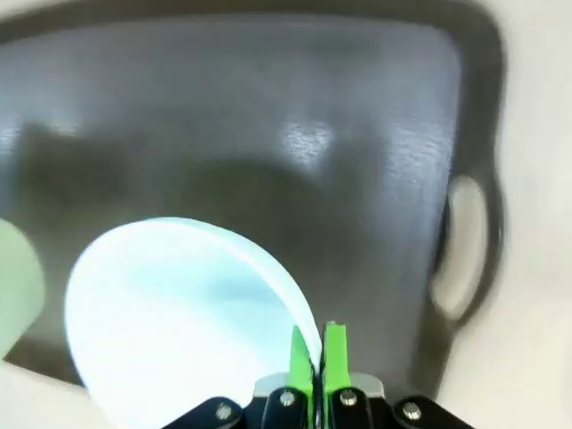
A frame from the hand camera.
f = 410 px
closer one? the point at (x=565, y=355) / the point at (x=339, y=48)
point at (x=339, y=48)

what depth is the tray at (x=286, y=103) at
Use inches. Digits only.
8.8

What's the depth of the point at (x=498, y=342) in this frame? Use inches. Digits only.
10.0

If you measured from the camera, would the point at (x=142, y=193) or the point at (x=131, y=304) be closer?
point at (x=131, y=304)

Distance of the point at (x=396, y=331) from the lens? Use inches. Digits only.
10.1

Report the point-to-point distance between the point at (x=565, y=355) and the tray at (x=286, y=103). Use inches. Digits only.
10.8

